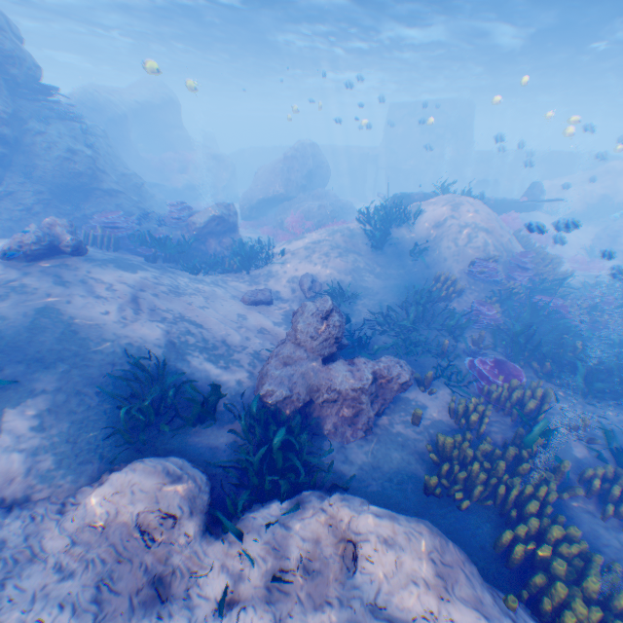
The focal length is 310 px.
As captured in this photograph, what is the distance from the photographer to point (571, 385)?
815 centimetres

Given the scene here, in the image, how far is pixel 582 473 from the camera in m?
5.77

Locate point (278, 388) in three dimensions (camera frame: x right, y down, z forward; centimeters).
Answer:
(-67, 159, 640)

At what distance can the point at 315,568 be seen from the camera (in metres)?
4.09

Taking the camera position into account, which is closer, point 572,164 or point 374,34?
point 374,34

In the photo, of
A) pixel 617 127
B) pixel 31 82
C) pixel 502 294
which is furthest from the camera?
pixel 617 127

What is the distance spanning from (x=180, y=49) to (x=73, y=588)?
1487 inches

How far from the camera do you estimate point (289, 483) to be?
5.50 meters

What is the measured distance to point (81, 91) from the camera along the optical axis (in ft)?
68.3

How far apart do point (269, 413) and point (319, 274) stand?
22.5ft

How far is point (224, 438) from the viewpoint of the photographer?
5957 millimetres

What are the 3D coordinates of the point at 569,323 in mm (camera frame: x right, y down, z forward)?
(9146, 431, 11023)

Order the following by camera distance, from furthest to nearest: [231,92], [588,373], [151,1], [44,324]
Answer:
[231,92] > [151,1] > [588,373] > [44,324]

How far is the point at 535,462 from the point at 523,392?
1.79m

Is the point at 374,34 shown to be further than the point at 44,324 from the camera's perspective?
Yes

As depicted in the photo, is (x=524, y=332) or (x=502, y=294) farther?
(x=502, y=294)

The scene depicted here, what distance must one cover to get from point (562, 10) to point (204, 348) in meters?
25.0

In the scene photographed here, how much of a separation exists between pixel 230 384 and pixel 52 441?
3168mm

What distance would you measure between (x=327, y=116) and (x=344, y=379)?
83.3 meters

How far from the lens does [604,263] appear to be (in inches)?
799

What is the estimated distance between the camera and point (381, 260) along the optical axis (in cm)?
1328

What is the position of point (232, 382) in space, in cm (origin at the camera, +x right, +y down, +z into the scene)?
(-184, 164, 723)

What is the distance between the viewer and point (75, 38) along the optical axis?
27.2 m
